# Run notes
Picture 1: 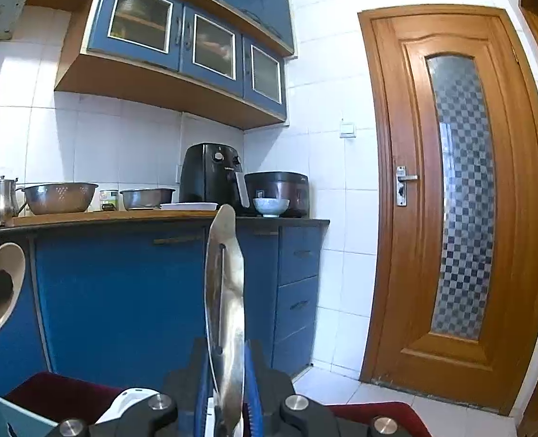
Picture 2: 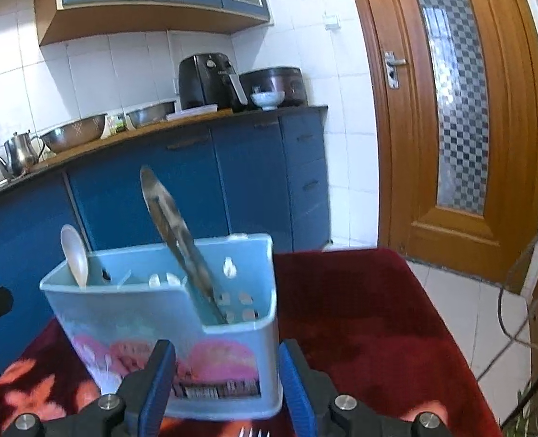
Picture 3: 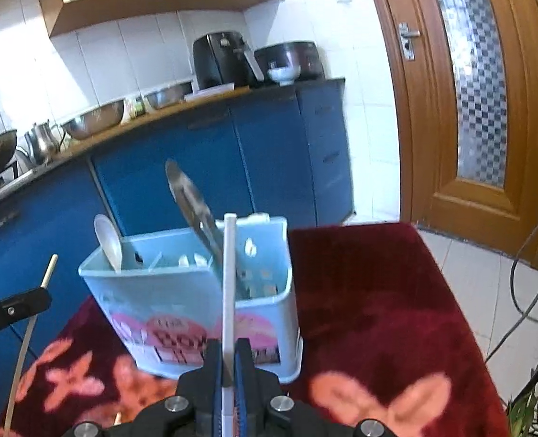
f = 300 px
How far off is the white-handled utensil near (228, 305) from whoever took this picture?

Around 5 inches

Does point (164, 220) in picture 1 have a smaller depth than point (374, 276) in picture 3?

No

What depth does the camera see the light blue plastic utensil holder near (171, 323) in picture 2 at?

Around 7 inches

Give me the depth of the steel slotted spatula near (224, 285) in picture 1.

Around 5 inches

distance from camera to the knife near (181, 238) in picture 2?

Around 8 inches

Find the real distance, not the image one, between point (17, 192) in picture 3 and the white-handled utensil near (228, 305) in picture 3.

Around 25 inches

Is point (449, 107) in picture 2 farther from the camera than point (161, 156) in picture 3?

Yes

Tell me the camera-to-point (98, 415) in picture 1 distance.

Around 10 inches

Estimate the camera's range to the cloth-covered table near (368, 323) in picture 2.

Around 12 inches

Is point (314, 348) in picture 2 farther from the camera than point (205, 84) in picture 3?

No

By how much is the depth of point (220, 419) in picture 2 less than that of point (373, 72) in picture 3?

42 inches

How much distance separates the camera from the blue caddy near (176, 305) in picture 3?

Around 8 inches

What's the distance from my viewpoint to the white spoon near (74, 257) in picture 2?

Around 9 inches

